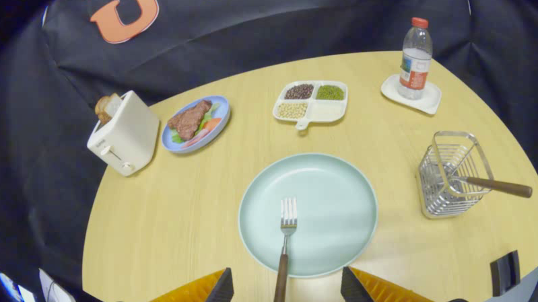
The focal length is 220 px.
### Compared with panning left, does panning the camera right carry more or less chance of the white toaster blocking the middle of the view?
Less.

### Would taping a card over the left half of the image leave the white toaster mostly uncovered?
No.

